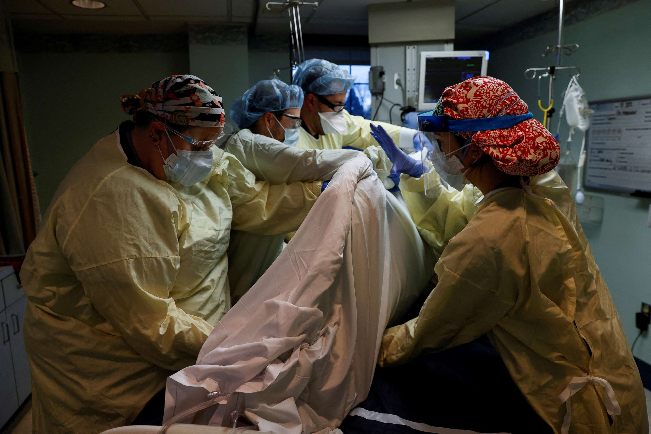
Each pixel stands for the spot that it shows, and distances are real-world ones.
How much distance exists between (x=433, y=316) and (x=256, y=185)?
0.86 meters

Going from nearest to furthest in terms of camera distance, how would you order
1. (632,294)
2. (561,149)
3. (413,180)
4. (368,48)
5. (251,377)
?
1. (251,377)
2. (413,180)
3. (632,294)
4. (561,149)
5. (368,48)

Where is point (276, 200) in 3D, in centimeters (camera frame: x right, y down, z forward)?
(-19, -6, 162)

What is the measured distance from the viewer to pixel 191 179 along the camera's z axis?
1294 millimetres

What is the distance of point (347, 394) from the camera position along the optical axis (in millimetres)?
1054

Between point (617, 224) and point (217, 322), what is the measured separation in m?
2.65

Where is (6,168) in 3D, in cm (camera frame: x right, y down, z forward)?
(-188, -29, 251)

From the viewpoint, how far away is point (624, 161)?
2.64 meters

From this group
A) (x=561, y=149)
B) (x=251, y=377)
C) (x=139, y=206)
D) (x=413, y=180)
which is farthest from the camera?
(x=561, y=149)

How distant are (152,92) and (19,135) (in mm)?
1909

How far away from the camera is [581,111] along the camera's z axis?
246 cm

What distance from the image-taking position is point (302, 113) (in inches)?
95.0

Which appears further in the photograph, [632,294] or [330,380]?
[632,294]

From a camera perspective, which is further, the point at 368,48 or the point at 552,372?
the point at 368,48

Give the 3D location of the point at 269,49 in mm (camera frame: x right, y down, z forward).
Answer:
(-548, -1646, 4176)

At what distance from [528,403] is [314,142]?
1691 millimetres

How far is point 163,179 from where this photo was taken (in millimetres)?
1239

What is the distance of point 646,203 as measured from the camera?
2.51 meters

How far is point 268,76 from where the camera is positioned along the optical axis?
4.20 metres

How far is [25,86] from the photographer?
3.99 m

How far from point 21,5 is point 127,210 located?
278cm

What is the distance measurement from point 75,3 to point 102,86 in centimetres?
132

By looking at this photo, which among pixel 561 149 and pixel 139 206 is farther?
pixel 561 149
